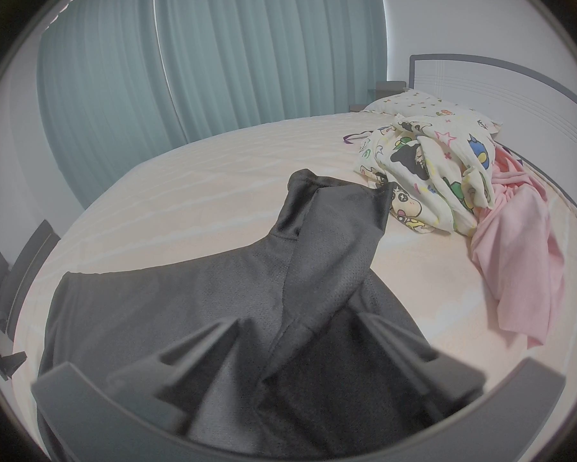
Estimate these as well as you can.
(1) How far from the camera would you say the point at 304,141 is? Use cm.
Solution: 39.2 centimetres
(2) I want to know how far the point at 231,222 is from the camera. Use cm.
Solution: 18.0 centimetres
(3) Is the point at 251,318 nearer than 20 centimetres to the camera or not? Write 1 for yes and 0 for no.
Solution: 1
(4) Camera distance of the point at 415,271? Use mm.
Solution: 105 millimetres
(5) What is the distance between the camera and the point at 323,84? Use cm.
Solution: 100.3 centimetres
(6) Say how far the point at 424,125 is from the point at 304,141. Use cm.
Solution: 30.0 centimetres
